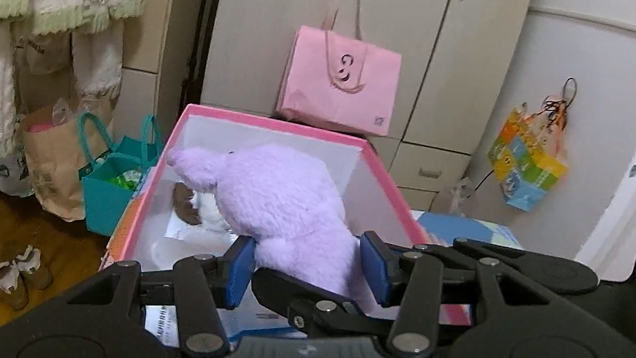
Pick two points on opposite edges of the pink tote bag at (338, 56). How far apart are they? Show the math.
True size ≈ 32.2 cm
Edges: (293, 45), (399, 72)
Size in the image = √((399 − 293)² + (72 − 45)²) = 109 px
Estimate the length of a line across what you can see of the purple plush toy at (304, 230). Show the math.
True size ≈ 9.6 cm
Edges: (235, 151), (371, 305)
Size in the image = √((371 − 235)² + (305 − 151)²) = 205 px
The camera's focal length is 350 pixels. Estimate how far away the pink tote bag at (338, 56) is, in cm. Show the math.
Depth = focal length × true size ÷ size in the image = 350 × 32.2 ÷ 109 = 103.4 cm
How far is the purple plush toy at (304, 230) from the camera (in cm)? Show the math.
Depth = focal length × true size ÷ size in the image = 350 × 9.6 ÷ 205 = 16.4 cm
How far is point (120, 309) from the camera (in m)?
0.07
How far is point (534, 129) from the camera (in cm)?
90.2
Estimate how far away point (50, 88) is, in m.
1.03
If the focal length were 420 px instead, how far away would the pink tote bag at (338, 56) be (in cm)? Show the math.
Depth = focal length × true size ÷ size in the image = 420 × 32.2 ÷ 109 = 124.1 cm
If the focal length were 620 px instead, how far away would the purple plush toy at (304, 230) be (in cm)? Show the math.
Depth = focal length × true size ÷ size in the image = 620 × 9.6 ÷ 205 = 29.0 cm
